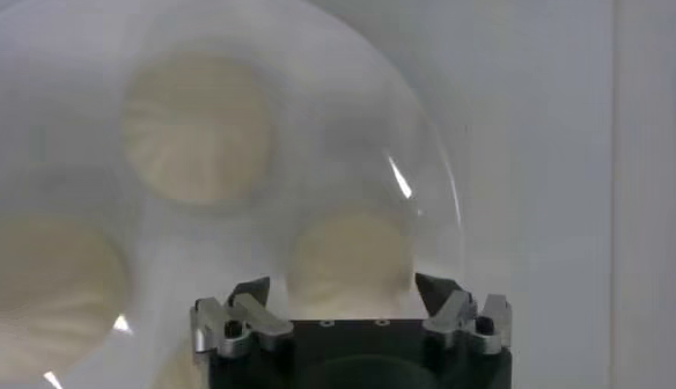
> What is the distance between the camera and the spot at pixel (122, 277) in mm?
205 mm.
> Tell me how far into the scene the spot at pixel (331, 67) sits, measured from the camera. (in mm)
228 mm.
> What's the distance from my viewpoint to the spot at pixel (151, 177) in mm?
208 mm.
